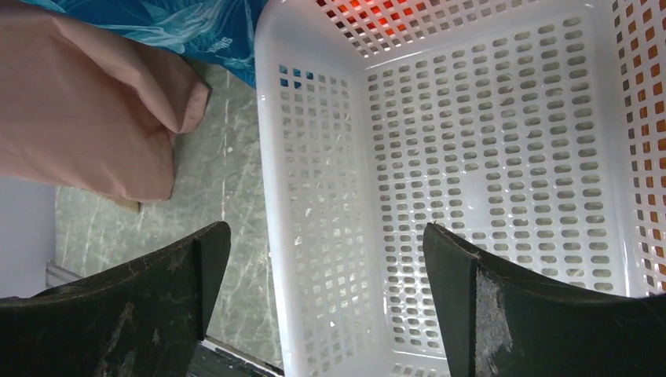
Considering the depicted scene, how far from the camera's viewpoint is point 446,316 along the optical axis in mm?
115

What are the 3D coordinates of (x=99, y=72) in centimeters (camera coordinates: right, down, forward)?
(-26.3, -12.5, 36.9)

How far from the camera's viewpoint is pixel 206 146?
17.84 inches

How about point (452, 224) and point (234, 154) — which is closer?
point (452, 224)

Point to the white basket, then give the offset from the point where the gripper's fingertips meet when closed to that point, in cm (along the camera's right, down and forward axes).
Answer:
(275, 118), offset (-4.3, -7.1, 11.1)

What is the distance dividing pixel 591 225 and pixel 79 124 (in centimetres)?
49.1

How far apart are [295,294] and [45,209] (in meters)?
0.733

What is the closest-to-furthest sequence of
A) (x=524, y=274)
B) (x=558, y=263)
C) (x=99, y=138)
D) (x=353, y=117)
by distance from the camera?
(x=524, y=274) < (x=558, y=263) < (x=353, y=117) < (x=99, y=138)

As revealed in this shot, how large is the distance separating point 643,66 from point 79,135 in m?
0.498

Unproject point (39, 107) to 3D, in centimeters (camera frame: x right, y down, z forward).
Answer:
(-29.7, -7.9, 33.4)

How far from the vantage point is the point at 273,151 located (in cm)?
25.8

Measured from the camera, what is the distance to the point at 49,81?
33.4 cm

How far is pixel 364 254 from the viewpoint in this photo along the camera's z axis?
32.5 centimetres

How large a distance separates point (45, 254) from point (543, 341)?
938 millimetres

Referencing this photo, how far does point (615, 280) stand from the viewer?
0.238 metres

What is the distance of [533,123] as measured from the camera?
0.872 ft

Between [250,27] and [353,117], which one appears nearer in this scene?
[250,27]

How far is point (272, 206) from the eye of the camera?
0.844 ft
